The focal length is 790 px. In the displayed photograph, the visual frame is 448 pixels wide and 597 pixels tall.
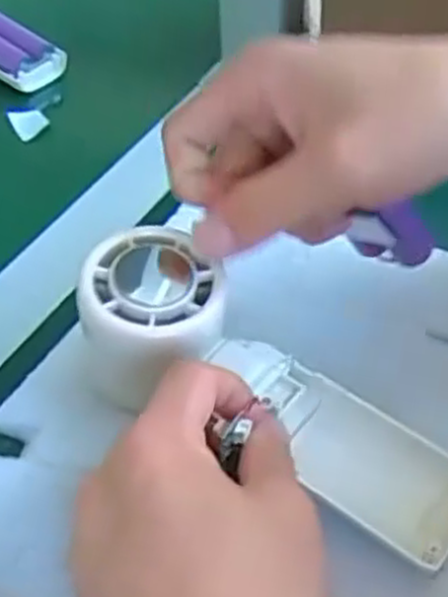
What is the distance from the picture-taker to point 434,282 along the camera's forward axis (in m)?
0.356

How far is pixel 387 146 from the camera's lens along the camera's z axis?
0.256 m

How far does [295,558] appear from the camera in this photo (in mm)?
205

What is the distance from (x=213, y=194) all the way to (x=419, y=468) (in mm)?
124

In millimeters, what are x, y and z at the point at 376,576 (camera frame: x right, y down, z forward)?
(52, 94, 263)

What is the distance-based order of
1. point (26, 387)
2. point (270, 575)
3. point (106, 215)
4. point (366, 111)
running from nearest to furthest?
1. point (270, 575)
2. point (366, 111)
3. point (26, 387)
4. point (106, 215)

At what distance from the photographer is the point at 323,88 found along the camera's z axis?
26.0 cm

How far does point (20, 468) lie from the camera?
29.7 centimetres

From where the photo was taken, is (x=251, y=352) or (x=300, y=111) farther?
(x=251, y=352)

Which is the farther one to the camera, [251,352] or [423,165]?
[251,352]

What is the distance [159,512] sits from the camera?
20.7 cm

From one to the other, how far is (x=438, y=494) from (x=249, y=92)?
0.506 feet

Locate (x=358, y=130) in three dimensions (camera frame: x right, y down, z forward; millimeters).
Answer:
(42, -52, 254)

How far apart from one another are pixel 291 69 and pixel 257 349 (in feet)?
0.338

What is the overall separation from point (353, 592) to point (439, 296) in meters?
0.144

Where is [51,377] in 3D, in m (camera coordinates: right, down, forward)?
(-0.073, 0.033, 0.329)

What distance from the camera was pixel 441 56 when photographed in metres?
0.272

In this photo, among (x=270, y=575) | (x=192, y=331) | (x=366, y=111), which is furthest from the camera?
(x=192, y=331)

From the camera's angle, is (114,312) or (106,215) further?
(106,215)

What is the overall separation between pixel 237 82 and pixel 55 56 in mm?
295

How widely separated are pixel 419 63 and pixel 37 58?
326 mm

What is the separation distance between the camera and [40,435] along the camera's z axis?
31.3 cm

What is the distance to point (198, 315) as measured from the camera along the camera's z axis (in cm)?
28.8
